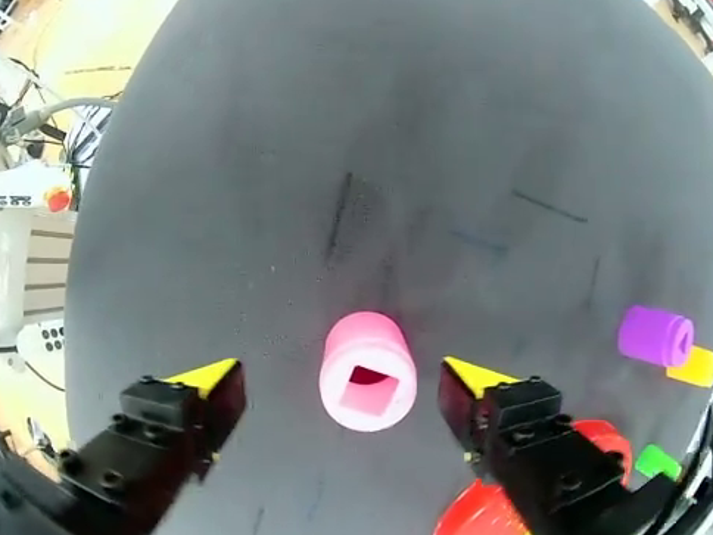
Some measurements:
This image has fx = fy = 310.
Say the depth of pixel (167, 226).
That's 151mm.
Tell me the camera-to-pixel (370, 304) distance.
Maybe 149mm.
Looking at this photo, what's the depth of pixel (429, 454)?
Pixel (429, 454) sits about 151mm away.
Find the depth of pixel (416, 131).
It's roughly 146mm from the lens.
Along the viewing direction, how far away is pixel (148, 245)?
Approximately 152mm.
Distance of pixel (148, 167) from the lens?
Roughly 150mm.
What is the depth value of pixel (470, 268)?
I'd say 147mm.
